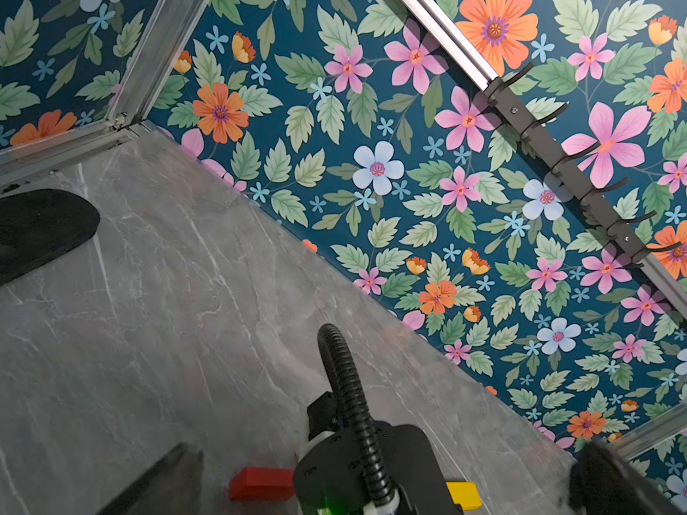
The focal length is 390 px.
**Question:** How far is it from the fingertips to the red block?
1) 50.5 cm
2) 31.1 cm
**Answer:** 2

